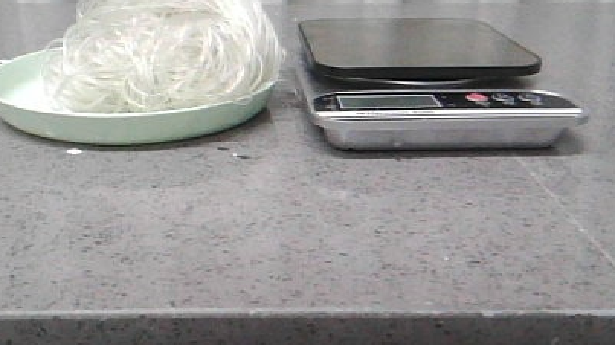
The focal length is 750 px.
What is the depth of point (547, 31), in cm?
92.8
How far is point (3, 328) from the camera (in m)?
0.260
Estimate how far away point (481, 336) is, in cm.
26.3
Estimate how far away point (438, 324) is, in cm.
26.1
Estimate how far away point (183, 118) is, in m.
0.403
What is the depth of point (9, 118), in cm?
41.5
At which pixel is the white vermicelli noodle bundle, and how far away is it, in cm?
(180, 34), 41.4 cm
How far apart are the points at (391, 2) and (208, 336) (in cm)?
67.0
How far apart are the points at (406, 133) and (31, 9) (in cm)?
60.1
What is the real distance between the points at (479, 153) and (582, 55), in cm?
59.7
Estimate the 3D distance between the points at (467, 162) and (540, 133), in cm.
4.0
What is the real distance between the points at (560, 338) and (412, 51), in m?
0.685
